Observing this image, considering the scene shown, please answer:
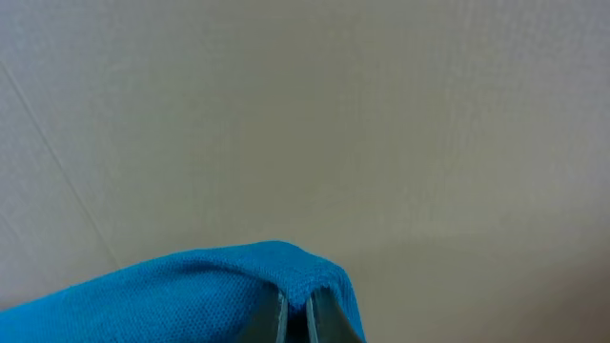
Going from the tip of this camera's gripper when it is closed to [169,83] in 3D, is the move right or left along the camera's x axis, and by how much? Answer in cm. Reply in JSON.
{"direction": "left", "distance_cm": 10.4}

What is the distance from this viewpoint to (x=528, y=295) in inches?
14.62

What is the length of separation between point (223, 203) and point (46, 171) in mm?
168

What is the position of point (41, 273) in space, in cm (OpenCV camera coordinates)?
(-31.1, 12.3, 36.5)

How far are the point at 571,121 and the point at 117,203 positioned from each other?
1.359 ft

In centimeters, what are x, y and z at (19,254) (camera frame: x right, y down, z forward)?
(-32.1, 9.6, 34.9)

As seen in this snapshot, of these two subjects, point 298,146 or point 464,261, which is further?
point 464,261

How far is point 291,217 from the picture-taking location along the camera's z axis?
0.310 meters

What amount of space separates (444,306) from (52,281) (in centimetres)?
48.2

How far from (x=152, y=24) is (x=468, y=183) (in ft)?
0.963

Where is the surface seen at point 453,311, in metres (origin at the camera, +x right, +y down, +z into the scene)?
(0.191, 0.177, 0.387)

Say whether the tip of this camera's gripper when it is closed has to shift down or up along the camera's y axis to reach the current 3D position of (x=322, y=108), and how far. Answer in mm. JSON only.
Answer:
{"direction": "up", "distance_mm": 85}

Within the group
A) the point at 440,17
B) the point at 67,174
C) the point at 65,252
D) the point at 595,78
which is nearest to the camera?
the point at 440,17

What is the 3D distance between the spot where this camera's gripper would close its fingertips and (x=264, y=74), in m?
0.180

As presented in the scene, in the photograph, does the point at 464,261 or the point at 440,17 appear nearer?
the point at 440,17

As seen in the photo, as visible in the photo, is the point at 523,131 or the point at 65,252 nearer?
the point at 523,131

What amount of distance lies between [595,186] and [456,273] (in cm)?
15.6

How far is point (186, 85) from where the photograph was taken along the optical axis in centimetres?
24.2

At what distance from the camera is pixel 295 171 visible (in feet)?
0.921

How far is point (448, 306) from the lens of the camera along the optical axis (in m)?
0.383

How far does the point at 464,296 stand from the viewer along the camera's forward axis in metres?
0.372

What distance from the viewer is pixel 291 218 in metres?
0.310

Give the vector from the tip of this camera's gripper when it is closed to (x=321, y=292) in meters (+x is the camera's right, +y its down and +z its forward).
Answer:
(0.005, -0.005, -0.019)

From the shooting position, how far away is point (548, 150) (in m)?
0.265

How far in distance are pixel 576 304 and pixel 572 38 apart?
33.9 centimetres

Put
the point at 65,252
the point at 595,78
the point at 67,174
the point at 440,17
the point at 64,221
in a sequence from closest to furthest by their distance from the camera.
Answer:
1. the point at 440,17
2. the point at 595,78
3. the point at 67,174
4. the point at 64,221
5. the point at 65,252

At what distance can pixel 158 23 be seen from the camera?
0.218 m
